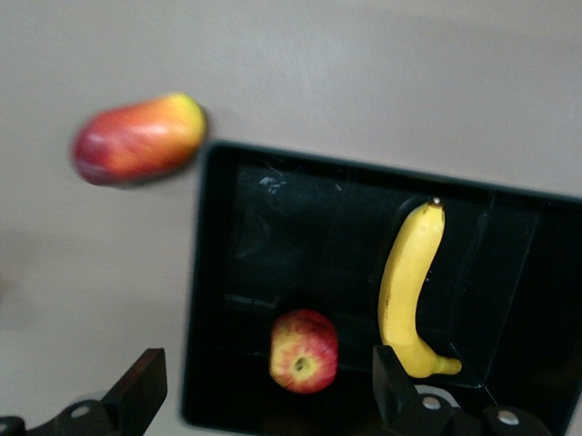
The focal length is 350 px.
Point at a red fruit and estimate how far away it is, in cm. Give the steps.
Position in the image: (304, 336)
Edge pixels: (303, 309), (303, 392)
Size in the image = 392 − 309 = 83 px
Actual size ≈ 7.6 cm
Distance from the camera = focal length × actual size / size in the image = 350 × 7.6 / 83 = 32.0 cm
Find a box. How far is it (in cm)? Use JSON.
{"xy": [297, 229], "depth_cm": 35.6}
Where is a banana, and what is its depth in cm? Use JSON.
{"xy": [416, 242], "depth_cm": 32.2}
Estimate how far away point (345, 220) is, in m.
0.353
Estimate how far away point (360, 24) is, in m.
0.313
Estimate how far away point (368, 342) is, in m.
0.384
